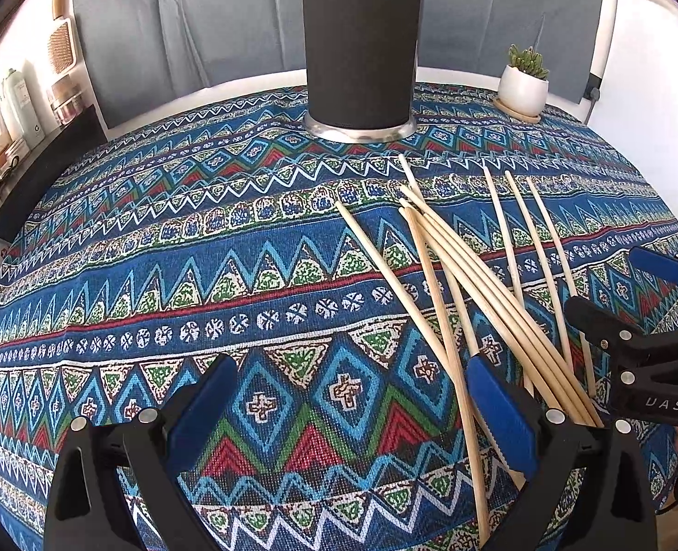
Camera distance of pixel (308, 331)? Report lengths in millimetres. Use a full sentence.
The camera sees pixel (308, 331) at a depth of 132 millimetres.
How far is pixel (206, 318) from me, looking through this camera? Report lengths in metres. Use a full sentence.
The estimated depth of pixel (206, 318) from the camera is 0.136 metres.
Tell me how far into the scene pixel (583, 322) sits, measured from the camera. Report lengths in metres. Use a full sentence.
In this image, the depth of pixel (583, 322) is roughly 0.110 metres.
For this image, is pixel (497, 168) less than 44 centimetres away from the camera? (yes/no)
yes
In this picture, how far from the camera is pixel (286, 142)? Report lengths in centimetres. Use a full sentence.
The depth of pixel (286, 142) is 23.1 centimetres.
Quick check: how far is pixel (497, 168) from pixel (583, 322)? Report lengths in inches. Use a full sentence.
Measured point to point, pixel (497, 168) and pixel (583, 322) are 6.3 inches apart.
